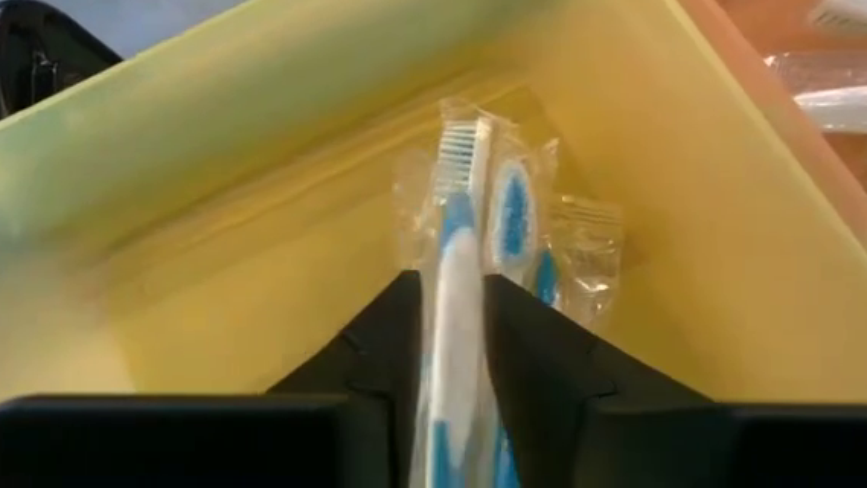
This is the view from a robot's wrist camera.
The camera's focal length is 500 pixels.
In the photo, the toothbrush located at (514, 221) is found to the right of the gripper.
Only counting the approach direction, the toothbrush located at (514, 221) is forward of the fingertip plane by 2.7 cm.
